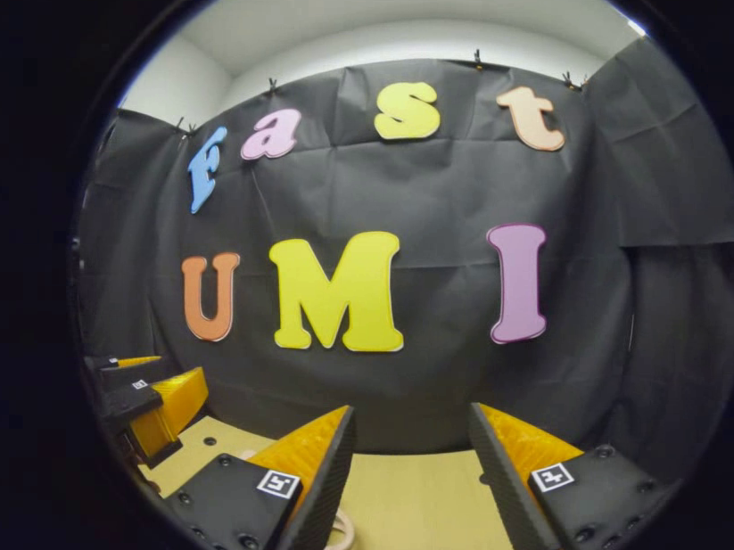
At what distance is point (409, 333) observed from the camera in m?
0.70

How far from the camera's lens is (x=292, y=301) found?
77.3 cm

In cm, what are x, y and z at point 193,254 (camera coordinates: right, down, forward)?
(-60.4, -9.8, 88.6)

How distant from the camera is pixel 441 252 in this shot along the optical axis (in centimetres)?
68.5

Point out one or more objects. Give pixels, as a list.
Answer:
- handle [339, 537]

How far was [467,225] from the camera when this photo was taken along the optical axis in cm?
68.1

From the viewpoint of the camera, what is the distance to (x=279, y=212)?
31.63 inches

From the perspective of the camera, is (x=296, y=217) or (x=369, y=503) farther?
(x=296, y=217)

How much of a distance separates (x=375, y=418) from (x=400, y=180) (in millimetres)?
730

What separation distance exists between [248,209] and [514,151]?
79.5cm

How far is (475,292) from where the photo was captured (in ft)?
2.17

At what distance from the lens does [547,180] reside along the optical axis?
2.174ft

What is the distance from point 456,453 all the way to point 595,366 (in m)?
0.52

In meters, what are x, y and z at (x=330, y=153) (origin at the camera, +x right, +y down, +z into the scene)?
(-0.112, -0.396, 0.775)

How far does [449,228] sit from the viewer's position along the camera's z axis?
68.6cm

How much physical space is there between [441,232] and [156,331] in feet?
3.70

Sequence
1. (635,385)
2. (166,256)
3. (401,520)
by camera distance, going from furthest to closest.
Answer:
(166,256), (635,385), (401,520)

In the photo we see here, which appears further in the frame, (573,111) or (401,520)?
(573,111)
